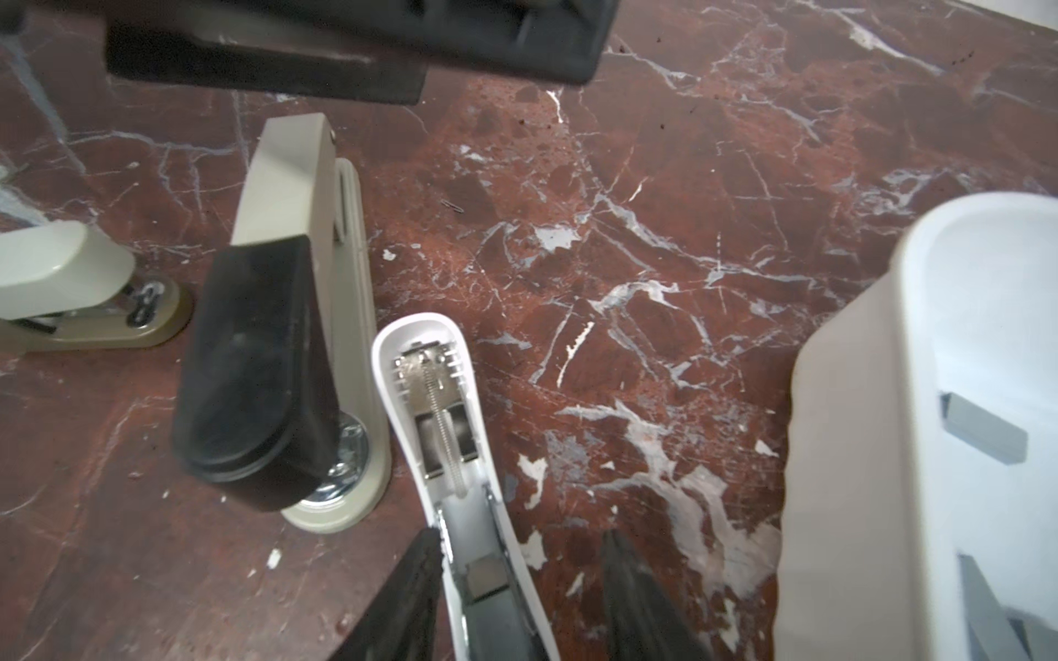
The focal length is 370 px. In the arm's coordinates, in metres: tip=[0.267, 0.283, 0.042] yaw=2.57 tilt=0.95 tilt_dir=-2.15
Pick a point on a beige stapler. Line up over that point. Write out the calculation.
Beige stapler: at (287, 189)
Where the gripper would land: (510, 545)
Error right in the image ≈ -0.078 m
Error up in the image ≈ 0.103 m
Image right, in the arm's axes = (cos(yaw), sin(yaw)) = (cos(2.57), sin(2.57)) = (-0.841, 0.541)
Image up, in the arm's axes = (-sin(yaw), cos(yaw)) = (-0.541, -0.841)
Move = error right * image right + error up * image up = -0.078 * (-0.841, 0.541) + 0.103 * (-0.541, -0.841) = (0.010, -0.129) m
New position = tip + move = (0.267, 0.283) + (0.010, -0.129) = (0.277, 0.154) m
Distance to move = sqrt(0.010^2 + (-0.129)^2) = 0.129 m
Lined up to begin with (within 0.02 m)? 0.129 >= 0.02, so no
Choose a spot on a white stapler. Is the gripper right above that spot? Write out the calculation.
White stapler: at (436, 401)
Where the gripper would land: (510, 545)
Error right in the image ≈ -0.023 m
Error up in the image ≈ 0.036 m
Image right, in the arm's axes = (cos(yaw), sin(yaw)) = (cos(2.57), sin(2.57)) = (-0.841, 0.541)
Image up, in the arm's axes = (-sin(yaw), cos(yaw)) = (-0.541, -0.841)
Move = error right * image right + error up * image up = -0.023 * (-0.841, 0.541) + 0.036 * (-0.541, -0.841) = (0.000, -0.043) m
New position = tip + move = (0.267, 0.283) + (0.000, -0.043) = (0.267, 0.240) m
Distance to move = sqrt(0.000^2 + (-0.043)^2) = 0.043 m
Lined up (within 0.02 m)? 0.043 >= 0.02, so no
